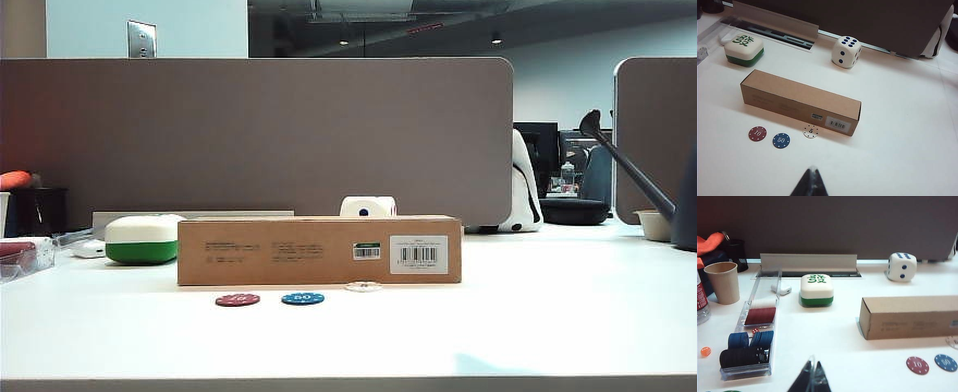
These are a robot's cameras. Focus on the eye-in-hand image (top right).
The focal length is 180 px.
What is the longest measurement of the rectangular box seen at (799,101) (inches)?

Approx. 11.5 inches

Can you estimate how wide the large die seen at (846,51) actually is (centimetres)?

Approx. 9.8 centimetres

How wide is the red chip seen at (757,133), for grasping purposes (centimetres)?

Approx. 4.0 centimetres

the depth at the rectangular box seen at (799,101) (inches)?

Approx. 17.1 inches

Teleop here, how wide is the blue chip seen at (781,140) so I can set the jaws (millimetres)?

Approx. 39 millimetres

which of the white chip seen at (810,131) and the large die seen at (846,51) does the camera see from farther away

The large die

